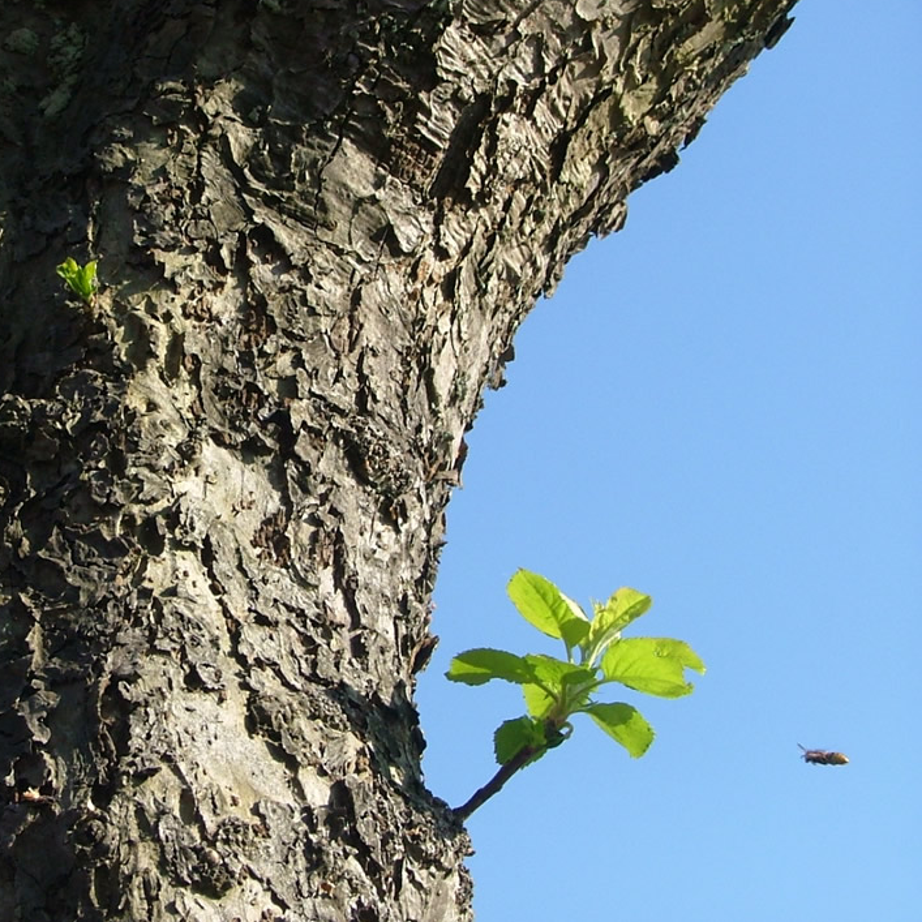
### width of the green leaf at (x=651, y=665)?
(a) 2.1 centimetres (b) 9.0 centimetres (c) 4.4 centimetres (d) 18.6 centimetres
a

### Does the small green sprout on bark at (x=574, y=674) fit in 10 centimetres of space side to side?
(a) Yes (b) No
a

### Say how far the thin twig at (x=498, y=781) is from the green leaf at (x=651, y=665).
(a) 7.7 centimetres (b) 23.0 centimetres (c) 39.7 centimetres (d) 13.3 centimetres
a

